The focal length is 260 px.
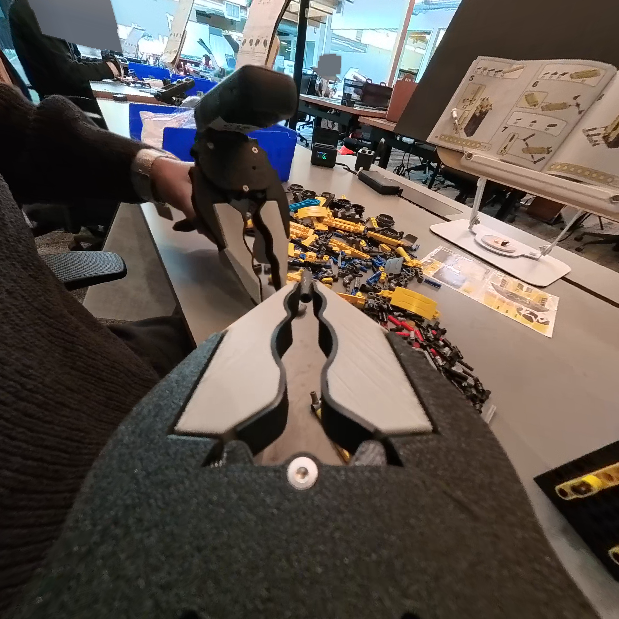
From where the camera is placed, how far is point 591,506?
0.523 feet

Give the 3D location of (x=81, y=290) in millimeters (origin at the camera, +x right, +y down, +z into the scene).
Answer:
(-1028, -85, 1169)

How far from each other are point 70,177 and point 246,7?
6.660 meters

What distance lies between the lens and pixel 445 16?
4.912 metres

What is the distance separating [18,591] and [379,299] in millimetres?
324

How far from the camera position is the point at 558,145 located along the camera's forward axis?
35.6cm

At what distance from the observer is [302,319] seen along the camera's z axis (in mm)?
282

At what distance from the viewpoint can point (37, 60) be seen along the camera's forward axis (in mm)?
1419

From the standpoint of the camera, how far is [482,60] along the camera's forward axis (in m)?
0.408

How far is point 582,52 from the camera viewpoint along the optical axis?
337 millimetres

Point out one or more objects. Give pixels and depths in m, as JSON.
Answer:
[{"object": "small dark pin", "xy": [306, 293], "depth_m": 0.136}, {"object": "white stand", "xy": [529, 180], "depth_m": 0.372}, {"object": "black box", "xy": [583, 496], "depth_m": 0.152}, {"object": "printed sheet", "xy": [486, 288], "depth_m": 0.392}]

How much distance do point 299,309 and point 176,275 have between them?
0.502 ft

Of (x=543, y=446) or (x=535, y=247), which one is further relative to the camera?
(x=535, y=247)

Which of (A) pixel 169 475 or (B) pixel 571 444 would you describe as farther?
(B) pixel 571 444

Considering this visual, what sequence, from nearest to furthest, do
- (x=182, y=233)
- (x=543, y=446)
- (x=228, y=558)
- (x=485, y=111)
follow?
(x=228, y=558), (x=543, y=446), (x=182, y=233), (x=485, y=111)

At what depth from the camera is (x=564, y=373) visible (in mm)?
279

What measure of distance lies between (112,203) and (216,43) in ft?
18.168

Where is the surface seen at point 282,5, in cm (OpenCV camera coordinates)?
(-10.4, -117.5, 100.4)
